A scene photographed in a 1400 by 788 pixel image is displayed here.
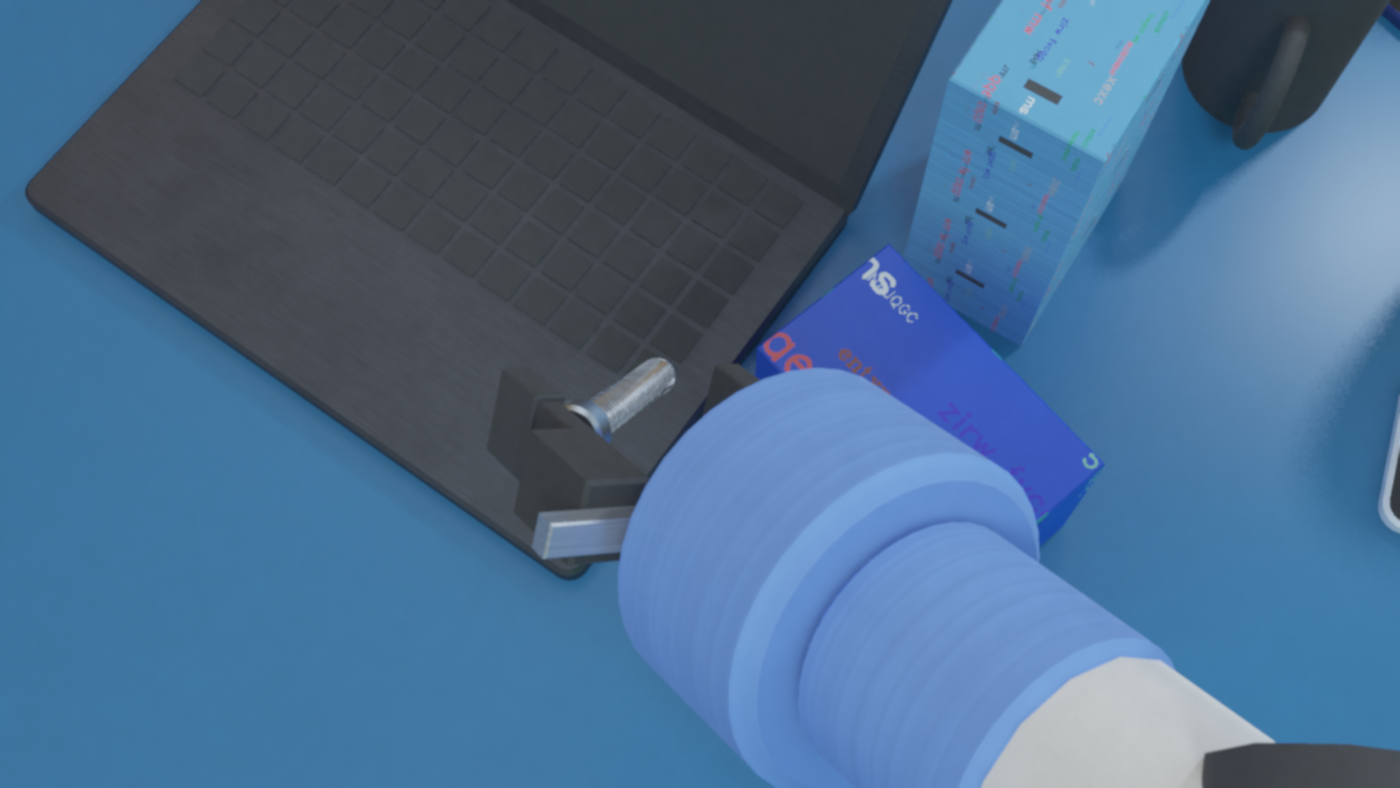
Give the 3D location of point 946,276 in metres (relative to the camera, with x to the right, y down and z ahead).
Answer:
(0.102, -0.049, 0.709)

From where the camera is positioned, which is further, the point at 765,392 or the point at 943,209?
the point at 943,209

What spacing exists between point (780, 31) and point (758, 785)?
30.6 centimetres

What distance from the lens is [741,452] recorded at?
34.5cm

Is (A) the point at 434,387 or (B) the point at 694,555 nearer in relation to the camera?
(B) the point at 694,555

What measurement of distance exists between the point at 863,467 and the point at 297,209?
0.463 meters

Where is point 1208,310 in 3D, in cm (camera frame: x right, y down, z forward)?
(21.8, -3.6, 73.1)

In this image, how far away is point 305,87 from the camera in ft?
2.482

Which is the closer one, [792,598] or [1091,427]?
[792,598]

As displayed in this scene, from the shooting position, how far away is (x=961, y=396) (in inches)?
24.86

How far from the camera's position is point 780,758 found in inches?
13.47

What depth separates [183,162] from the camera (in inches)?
29.30

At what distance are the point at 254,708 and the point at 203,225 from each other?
0.686ft

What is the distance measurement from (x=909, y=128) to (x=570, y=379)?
0.635 ft

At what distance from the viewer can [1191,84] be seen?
2.510 ft

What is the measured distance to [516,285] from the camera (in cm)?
72.2

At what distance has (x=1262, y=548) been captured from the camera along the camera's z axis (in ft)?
2.275
